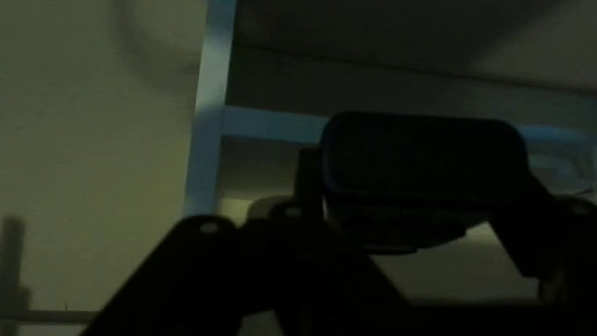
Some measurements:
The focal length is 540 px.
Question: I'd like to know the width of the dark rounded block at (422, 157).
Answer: 2.2 centimeters.

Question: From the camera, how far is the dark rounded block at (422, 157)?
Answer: 13.0 centimeters.

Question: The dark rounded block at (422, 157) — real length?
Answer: 5.1 centimeters.

